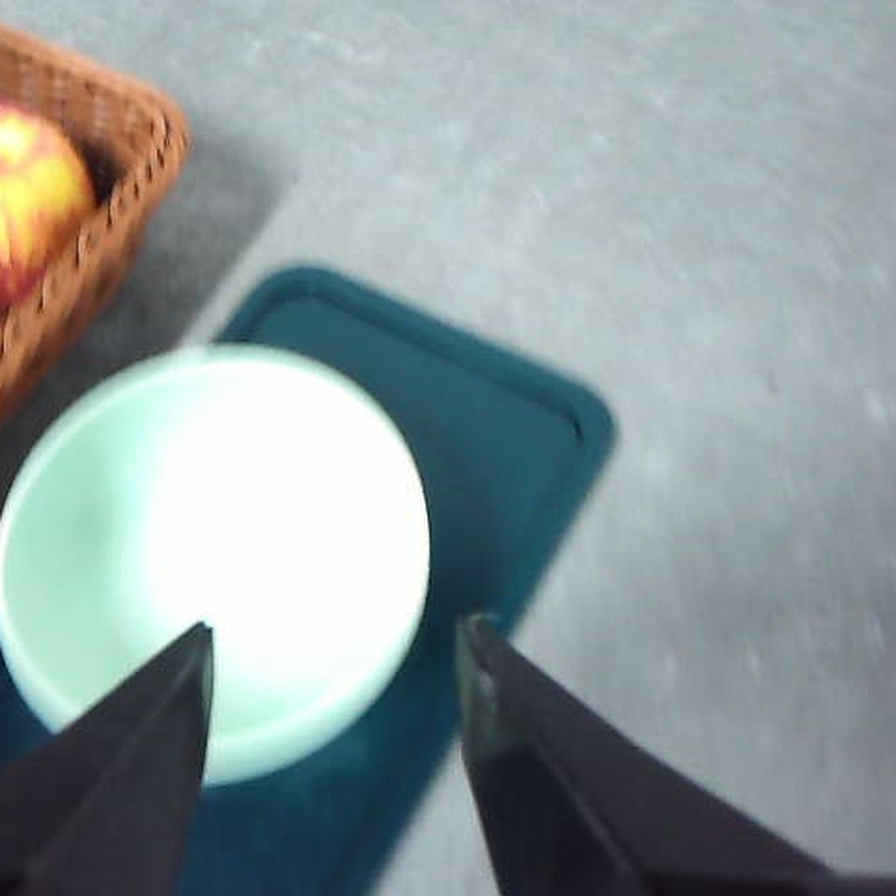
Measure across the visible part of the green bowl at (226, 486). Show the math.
Actual span ≈ 13.3 cm
Edge pixels: (14, 486), (416, 625)
Apparent span = √((416 − 14)² + (625 − 486)²) = 425 px
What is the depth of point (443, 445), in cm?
33.0
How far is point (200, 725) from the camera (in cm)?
11.2
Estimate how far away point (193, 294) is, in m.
0.372
